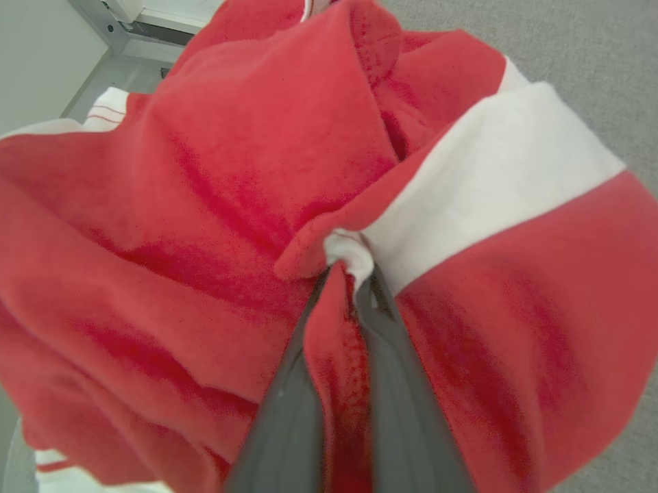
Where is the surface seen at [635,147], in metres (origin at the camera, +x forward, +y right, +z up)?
(0.150, 0.148, 0.048)

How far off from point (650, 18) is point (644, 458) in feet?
0.80

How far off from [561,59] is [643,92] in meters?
0.05

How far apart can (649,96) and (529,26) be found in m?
0.08

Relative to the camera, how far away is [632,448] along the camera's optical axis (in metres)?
0.11

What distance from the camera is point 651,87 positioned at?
0.16m

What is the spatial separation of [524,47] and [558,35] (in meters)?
0.03

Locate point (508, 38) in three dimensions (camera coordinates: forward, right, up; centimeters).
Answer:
(18.8, 10.5, 12.2)

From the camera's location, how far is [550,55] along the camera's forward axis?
0.591 feet

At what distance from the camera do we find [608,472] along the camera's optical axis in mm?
109

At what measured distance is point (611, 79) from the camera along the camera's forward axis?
0.550ft

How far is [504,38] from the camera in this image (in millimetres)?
189

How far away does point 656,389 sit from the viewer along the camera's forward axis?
0.373 ft

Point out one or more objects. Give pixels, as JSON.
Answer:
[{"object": "garment", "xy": [179, 206]}]

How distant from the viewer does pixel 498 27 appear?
0.631 ft
